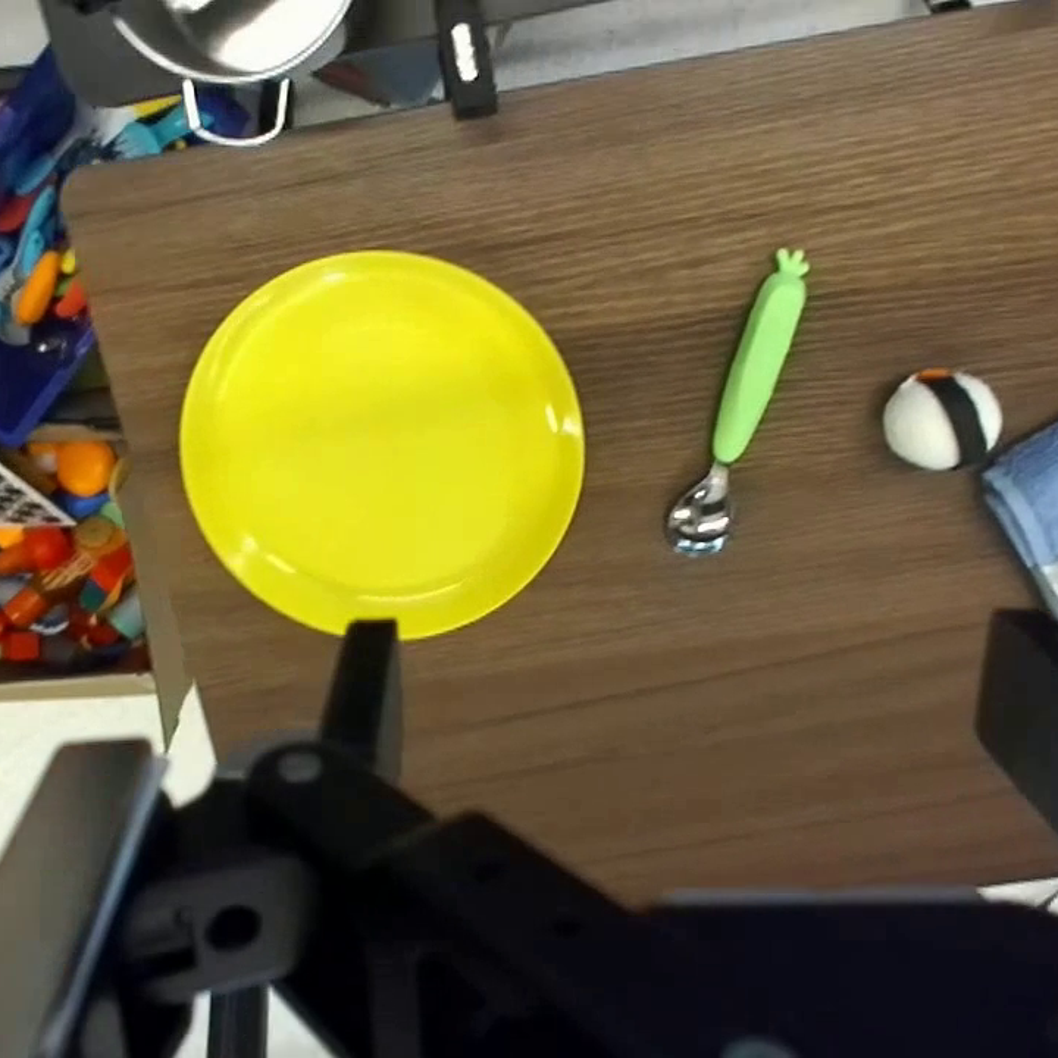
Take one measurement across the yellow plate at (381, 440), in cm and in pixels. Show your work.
Real size ~ 18.8 cm
Endpoints: (180, 445), (584, 445)
Size in the image = 584 - 180 = 404 px
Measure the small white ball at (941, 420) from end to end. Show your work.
Real size ~ 4.6 cm
Endpoints: (941, 369), (941, 470)
Size in the image = 470 - 369 = 101 px
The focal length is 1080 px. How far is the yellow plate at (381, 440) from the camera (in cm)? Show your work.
Distance from the camera = focal length * real size / size in the image = 1080 * 18.8 / 404 = 50.3 cm
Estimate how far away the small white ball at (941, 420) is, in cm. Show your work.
Distance from the camera = focal length * real size / size in the image = 1080 * 4.6 / 101 = 49.2 cm
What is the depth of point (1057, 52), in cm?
44.8
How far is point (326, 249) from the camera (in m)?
0.486
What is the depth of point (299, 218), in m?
0.481
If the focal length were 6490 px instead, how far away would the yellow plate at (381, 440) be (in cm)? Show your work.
Distance from the camera = focal length * real size / size in the image = 6490 * 18.8 / 404 = 302.0 cm
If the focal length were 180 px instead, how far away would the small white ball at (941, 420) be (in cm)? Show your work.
Distance from the camera = focal length * real size / size in the image = 180 * 4.6 / 101 = 8.2 cm
